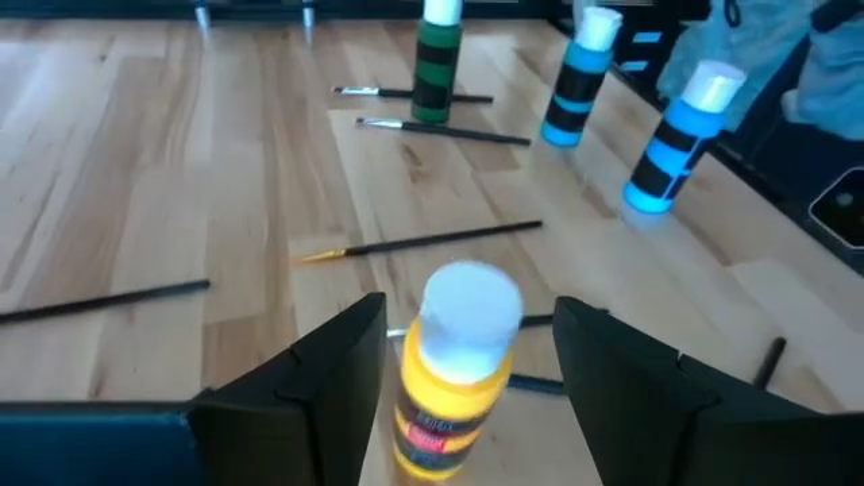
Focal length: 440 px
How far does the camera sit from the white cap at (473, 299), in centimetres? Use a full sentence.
The white cap at (473, 299) appears at a camera distance of 11.6 cm.
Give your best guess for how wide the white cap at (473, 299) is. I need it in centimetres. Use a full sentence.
The white cap at (473, 299) measures 2.5 cm across.
